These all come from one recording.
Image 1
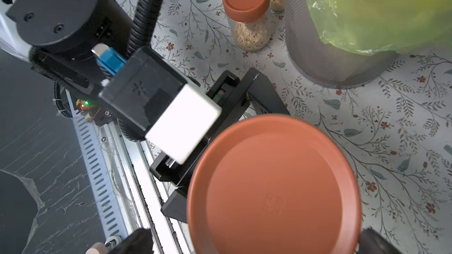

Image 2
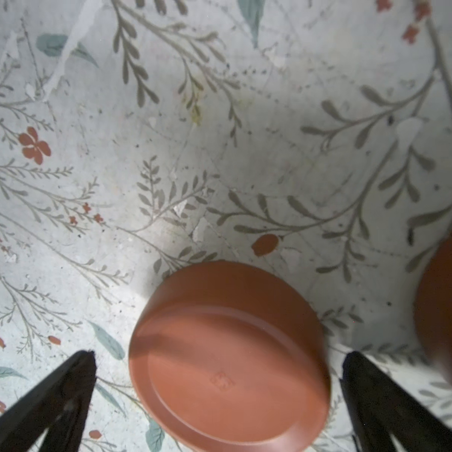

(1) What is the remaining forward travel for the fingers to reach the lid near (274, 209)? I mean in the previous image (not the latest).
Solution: 0.9 centimetres.
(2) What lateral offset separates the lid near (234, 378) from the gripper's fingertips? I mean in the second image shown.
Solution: Right 0.5 centimetres.
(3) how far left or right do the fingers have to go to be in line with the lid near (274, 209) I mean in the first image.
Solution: Right 0.8 centimetres.
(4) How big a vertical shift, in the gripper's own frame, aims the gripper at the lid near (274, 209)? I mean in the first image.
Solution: Up 0.9 centimetres.
